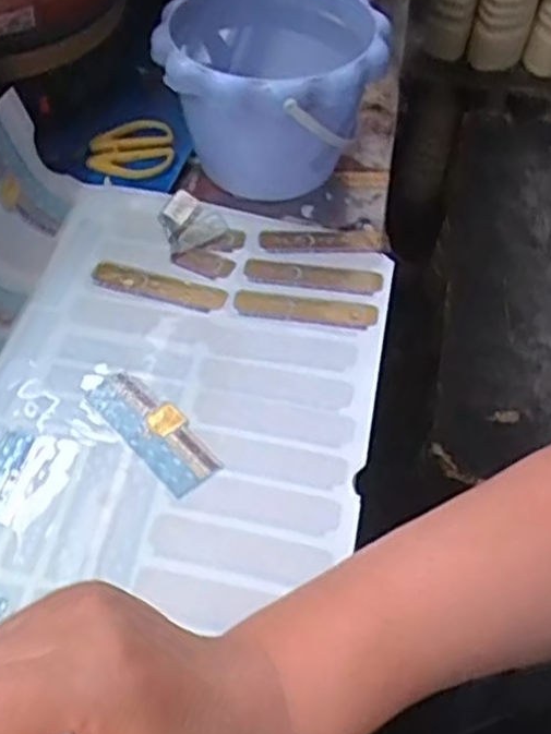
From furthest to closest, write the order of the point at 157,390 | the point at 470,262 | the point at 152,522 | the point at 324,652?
the point at 470,262
the point at 157,390
the point at 152,522
the point at 324,652

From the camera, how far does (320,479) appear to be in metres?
0.448

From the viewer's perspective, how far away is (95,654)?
0.243 metres

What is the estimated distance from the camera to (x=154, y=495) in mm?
436

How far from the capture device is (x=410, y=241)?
124.2 centimetres

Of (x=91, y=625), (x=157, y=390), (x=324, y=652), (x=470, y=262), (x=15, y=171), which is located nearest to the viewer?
(x=91, y=625)

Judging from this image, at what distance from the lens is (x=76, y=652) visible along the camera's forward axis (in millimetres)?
244

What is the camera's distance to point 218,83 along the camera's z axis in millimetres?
491

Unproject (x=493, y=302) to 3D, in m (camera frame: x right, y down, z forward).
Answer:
(0.231, -0.069, 0.867)

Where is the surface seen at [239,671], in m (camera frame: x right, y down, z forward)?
(-0.013, 0.107, 0.285)

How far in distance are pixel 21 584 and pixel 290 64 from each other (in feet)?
1.412

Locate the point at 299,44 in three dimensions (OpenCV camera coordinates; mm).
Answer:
(18, -241, 599)

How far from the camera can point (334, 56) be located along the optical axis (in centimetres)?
57.7

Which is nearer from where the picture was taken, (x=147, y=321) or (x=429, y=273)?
(x=147, y=321)

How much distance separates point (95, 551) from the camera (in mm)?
418

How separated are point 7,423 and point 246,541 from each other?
0.157 metres

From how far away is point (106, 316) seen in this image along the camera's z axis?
0.512 metres

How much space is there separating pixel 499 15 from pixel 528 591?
1.080 m

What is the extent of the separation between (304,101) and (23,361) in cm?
23.3

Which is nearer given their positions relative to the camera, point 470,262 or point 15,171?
point 15,171

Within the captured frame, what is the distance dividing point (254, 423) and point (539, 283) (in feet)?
1.850

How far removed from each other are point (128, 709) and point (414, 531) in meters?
0.156

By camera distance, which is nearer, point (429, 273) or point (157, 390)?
point (157, 390)
